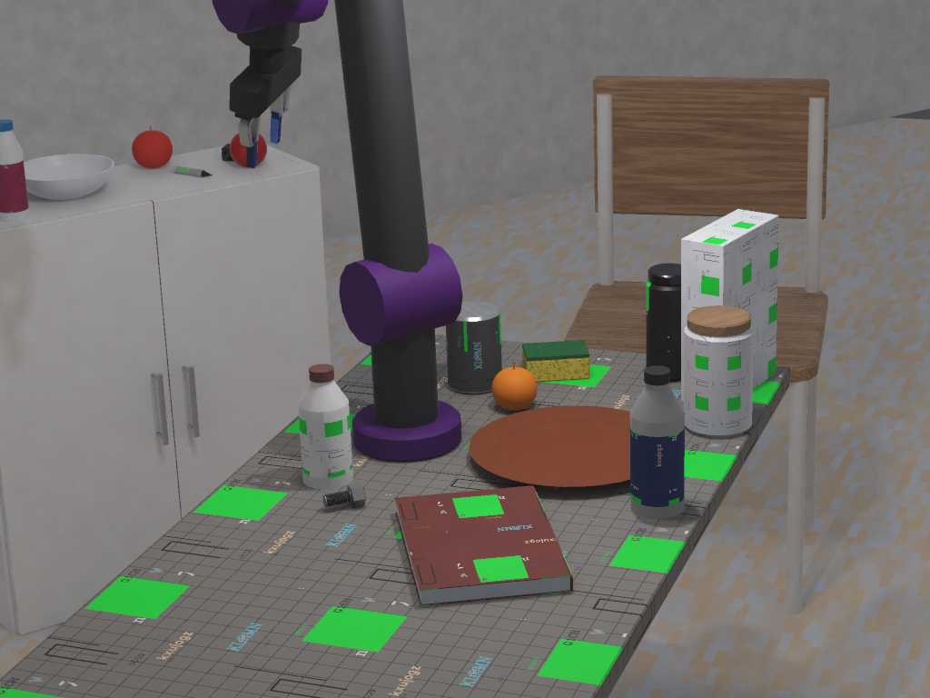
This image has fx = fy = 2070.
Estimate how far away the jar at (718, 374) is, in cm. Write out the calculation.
Physical size ≈ 16.6 cm
Endpoints: (718, 305), (718, 437)
Size in pixels = 437 − 305 = 132 px
Distance = focal length × physical size / size in pixels = 2070 × 16.6 / 132 = 260.3 cm
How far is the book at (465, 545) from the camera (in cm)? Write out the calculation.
Physical size ≈ 16.8 cm
Endpoints: (406, 552), (555, 537)
Size in pixels = √((555 − 406)² + (552 − 537)²) = 150 px
Distance = focal length × physical size / size in pixels = 2070 × 16.8 / 150 = 231.8 cm
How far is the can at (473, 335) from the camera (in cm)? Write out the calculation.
Physical size ≈ 12.3 cm
Endpoints: (472, 301), (475, 393)
Size in pixels = √((475 − 472)² + (393 − 301)²) = 92 px
Distance = focal length × physical size / size in pixels = 2070 × 12.3 / 92 = 276.8 cm
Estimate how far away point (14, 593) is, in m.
3.58
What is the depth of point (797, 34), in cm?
651.0
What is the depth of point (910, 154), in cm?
638.9
